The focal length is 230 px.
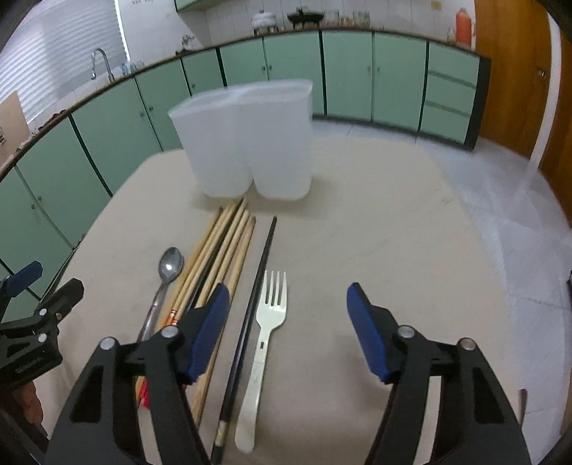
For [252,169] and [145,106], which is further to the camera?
[145,106]

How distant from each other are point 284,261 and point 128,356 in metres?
0.155

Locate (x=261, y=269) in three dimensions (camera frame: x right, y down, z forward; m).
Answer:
(-0.021, 0.032, 0.198)

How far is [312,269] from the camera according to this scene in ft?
0.639

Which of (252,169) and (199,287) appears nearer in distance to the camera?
(199,287)

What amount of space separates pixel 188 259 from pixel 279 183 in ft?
0.415

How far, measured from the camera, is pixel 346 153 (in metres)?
0.316

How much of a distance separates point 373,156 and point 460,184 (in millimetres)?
1108

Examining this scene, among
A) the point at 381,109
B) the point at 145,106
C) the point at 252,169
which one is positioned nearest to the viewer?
the point at 252,169

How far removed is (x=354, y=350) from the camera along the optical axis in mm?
143

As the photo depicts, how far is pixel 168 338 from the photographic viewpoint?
69mm

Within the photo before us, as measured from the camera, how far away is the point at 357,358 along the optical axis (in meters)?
0.139

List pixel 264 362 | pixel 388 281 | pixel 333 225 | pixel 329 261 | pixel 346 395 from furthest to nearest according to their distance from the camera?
pixel 333 225 → pixel 329 261 → pixel 388 281 → pixel 264 362 → pixel 346 395

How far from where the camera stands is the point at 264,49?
1344 millimetres

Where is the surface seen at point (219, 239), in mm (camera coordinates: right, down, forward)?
(-69, 7, 229)

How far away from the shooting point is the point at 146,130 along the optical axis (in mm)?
1193

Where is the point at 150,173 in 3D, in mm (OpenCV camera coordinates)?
(-257, -112, 367)

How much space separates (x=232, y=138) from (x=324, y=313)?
0.186 meters

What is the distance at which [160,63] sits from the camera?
1.058 metres

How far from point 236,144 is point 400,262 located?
0.653 ft

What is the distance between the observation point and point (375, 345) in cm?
7.3

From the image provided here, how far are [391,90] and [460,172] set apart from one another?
715mm

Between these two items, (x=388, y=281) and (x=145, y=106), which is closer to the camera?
(x=388, y=281)
